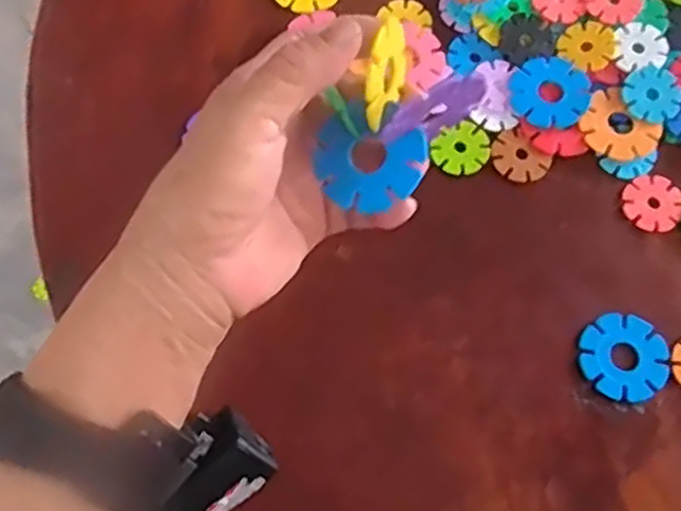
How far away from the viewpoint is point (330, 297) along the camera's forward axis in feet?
1.256

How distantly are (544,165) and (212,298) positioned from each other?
21.7 cm

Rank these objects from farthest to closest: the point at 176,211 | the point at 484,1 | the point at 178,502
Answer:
the point at 484,1, the point at 178,502, the point at 176,211

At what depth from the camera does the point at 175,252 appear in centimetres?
26.1

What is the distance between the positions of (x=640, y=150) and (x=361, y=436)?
0.696 ft

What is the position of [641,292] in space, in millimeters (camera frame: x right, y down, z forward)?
(152, 19, 388)

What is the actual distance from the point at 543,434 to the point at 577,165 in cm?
14.5

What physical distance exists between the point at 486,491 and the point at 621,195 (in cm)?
17.1

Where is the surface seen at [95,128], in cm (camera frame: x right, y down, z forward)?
(-13.4, -7.0, 41.4)

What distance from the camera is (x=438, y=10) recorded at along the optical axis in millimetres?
440

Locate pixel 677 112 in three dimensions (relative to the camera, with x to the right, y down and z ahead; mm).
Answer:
(181, -77, 412)

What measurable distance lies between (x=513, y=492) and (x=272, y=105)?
214 millimetres

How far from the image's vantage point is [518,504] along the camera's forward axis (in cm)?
35.4

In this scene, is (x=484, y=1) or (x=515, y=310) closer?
(x=515, y=310)

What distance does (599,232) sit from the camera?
15.73 inches

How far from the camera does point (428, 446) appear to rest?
0.362m

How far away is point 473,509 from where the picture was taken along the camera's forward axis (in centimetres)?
35.3

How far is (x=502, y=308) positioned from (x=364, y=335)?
7.1 cm

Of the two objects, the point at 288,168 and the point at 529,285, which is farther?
the point at 529,285

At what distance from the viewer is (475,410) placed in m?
0.370

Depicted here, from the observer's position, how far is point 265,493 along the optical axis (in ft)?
1.154

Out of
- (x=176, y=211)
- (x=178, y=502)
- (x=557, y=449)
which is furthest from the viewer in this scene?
(x=557, y=449)
